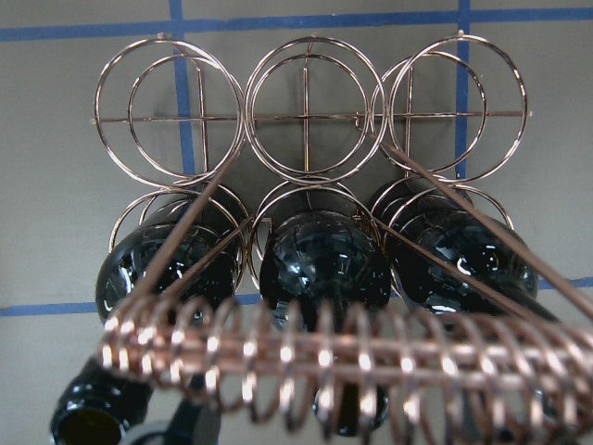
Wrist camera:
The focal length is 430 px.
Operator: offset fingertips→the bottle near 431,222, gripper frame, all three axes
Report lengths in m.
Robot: 0.064 metres to the right / 0.048 metres up / 0.094 metres forward
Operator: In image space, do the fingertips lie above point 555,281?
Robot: no
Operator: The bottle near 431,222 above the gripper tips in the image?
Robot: yes
